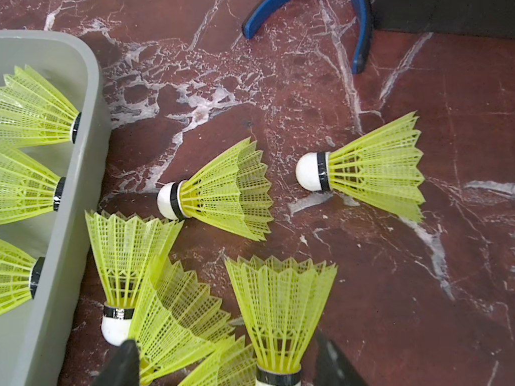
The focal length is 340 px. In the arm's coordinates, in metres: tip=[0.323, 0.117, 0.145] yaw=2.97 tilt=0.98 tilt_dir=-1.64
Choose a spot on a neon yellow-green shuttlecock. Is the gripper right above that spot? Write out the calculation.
Neon yellow-green shuttlecock: at (37, 119)
Spot straight below the gripper: (254, 361)
Error right in the image ≈ -0.164 m
Error up in the image ≈ 0.154 m
Image right, in the arm's axes = (cos(yaw), sin(yaw)) = (cos(2.97), sin(2.97)) = (-0.985, 0.171)
Image up, in the arm's axes = (-sin(yaw), cos(yaw)) = (-0.171, -0.985)
Move = error right · image right + error up · image up = -0.164 · (-0.985, 0.171) + 0.154 · (-0.171, -0.985) = (0.135, -0.180) m
Target = tip + move = (0.323, 0.117) + (0.135, -0.180) = (0.458, -0.063) m
Distance to move = √(0.135² + (-0.180)²) = 0.225 m
Lined up (within 0.02 m)? 0.225 ≥ 0.02, so no
